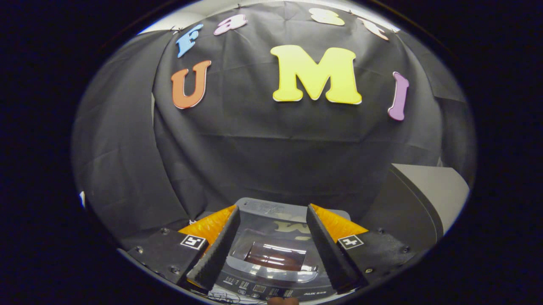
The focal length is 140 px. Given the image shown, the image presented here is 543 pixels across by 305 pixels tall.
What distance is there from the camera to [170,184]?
756 millimetres

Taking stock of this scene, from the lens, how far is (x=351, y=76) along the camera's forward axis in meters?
0.401

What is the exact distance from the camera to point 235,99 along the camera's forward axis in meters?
0.555

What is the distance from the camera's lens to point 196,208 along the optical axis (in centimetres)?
89.6

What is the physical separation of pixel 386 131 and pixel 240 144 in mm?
694

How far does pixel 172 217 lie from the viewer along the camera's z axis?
29.42 inches

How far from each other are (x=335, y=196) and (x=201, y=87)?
976 millimetres

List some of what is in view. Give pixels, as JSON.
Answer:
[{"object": "small grey washing machine", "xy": [272, 254]}, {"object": "control panel", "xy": [263, 290]}]

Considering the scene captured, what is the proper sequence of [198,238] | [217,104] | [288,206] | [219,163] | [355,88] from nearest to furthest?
[198,238] < [288,206] < [355,88] < [217,104] < [219,163]

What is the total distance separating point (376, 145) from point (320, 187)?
1.180ft

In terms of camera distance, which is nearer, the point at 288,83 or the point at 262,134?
the point at 288,83

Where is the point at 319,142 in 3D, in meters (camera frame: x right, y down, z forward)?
(0.186, -0.054, 0.552)

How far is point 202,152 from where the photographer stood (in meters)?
0.709

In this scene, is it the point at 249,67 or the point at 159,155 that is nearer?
the point at 249,67

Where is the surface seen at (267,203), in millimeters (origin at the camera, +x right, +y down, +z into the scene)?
(-23, 159, 357)

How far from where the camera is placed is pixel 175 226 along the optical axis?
0.750 metres

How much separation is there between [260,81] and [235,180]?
599 mm

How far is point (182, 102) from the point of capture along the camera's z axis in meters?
0.609
